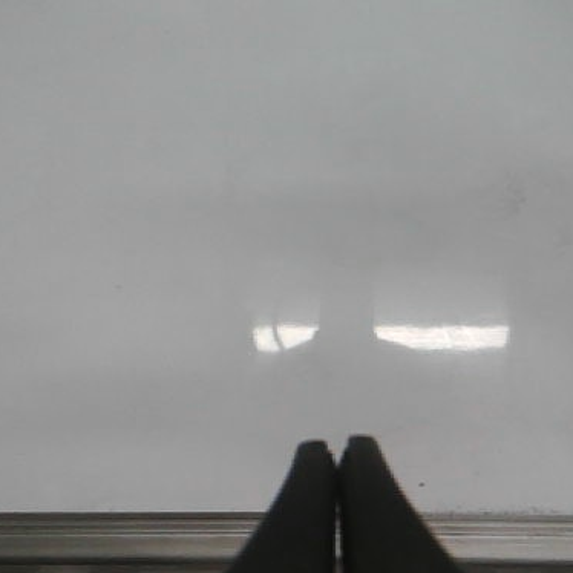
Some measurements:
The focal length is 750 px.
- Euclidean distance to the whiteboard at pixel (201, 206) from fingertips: 0.206 m
